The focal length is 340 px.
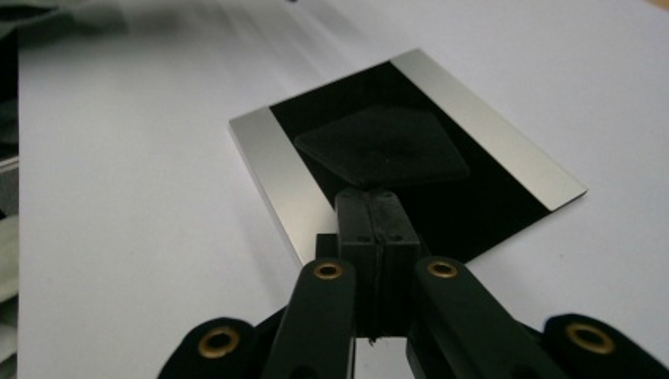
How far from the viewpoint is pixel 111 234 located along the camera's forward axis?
0.630 feet

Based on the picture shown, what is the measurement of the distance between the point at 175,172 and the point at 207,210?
0.038 metres

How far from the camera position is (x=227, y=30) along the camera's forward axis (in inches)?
11.78

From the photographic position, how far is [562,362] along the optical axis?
5.2cm

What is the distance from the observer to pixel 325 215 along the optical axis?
0.633ft

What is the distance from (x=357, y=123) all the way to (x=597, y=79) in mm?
181

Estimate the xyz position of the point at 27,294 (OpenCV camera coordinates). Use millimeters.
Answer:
(-157, 54, 175)

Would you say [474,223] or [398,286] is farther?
[474,223]

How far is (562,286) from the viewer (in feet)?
0.548

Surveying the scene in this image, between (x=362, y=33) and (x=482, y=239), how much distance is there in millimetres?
199

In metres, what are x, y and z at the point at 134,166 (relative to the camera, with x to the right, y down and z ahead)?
(-0.128, -0.014, 0.218)

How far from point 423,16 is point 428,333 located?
0.986ft

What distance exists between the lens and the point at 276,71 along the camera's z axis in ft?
0.870

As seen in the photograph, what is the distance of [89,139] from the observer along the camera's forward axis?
234mm

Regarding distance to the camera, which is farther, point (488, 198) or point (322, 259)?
point (488, 198)

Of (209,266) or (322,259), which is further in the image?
(209,266)

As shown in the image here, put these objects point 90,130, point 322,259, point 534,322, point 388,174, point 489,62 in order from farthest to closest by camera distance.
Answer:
point 489,62, point 90,130, point 388,174, point 534,322, point 322,259

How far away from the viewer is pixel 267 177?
0.208 meters

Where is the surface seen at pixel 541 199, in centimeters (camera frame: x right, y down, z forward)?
(11.7, 0.6, 19.2)

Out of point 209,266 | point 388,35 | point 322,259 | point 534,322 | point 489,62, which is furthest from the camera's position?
point 388,35

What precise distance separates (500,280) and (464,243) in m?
0.024

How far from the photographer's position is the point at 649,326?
0.156 meters

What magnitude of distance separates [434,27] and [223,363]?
1.011ft
